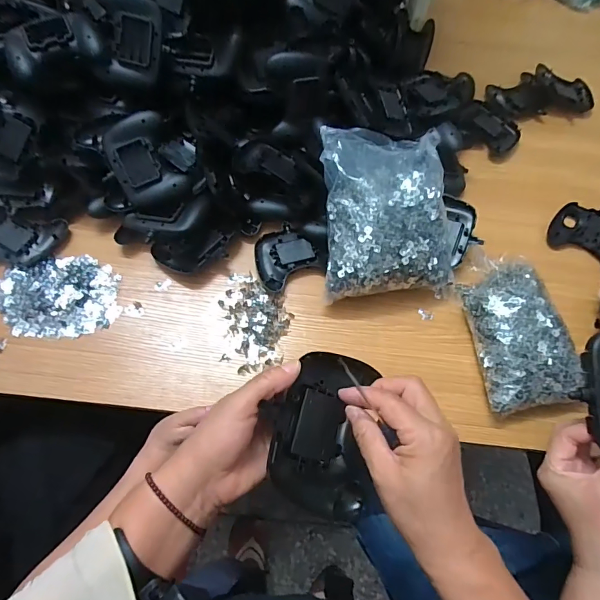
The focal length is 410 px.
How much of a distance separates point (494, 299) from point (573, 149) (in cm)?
42.9

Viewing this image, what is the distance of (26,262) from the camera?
0.615 meters

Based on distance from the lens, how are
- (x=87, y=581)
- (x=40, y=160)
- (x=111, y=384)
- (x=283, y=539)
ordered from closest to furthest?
(x=87, y=581), (x=111, y=384), (x=40, y=160), (x=283, y=539)

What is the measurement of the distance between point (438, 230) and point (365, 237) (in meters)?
0.098

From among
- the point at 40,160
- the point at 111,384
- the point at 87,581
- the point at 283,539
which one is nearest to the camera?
the point at 87,581

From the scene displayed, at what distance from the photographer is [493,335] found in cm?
53.2

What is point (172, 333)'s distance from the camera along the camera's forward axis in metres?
0.570

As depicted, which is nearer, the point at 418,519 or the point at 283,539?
the point at 418,519

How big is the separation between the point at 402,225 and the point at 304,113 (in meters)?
0.231

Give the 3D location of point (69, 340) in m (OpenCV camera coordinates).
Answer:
(-0.318, 0.056, 0.568)

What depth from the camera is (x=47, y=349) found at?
1.850ft

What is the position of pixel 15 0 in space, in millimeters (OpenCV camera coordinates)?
(-416, -437, 602)

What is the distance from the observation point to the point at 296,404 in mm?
332

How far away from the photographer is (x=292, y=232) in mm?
627

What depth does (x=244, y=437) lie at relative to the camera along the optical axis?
0.302 m

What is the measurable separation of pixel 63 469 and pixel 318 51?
70.3 cm

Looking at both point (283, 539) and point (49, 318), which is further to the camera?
point (283, 539)

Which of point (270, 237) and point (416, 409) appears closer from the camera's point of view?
point (416, 409)

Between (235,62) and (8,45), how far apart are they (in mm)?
306

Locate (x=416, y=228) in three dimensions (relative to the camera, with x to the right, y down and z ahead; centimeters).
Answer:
(15.0, -9.1, 53.0)

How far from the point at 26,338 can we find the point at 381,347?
489 mm

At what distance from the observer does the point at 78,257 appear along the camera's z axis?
0.621 meters

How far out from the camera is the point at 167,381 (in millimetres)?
539
